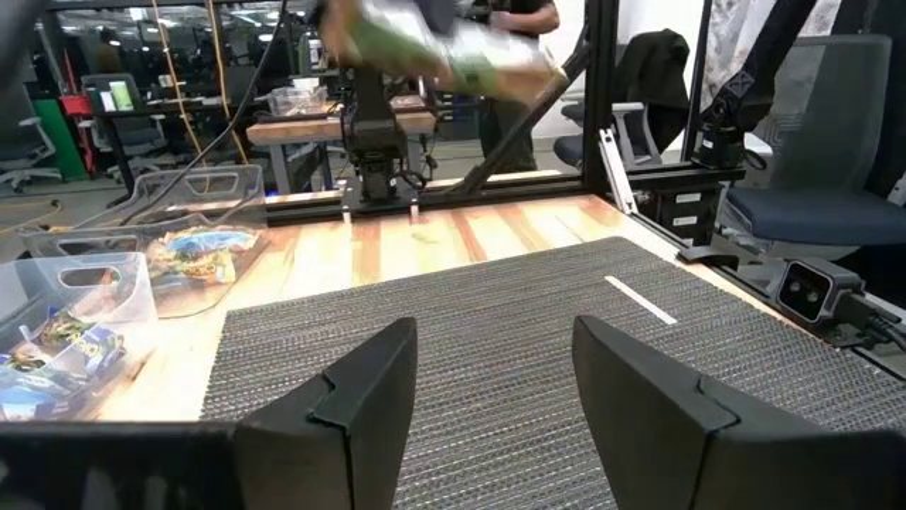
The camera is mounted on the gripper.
The remaining forward travel before the fingers are even with the bar at (467, 50) is 6.4 inches.
To line up on the bar at (467, 50), the camera view shows the gripper should go up.
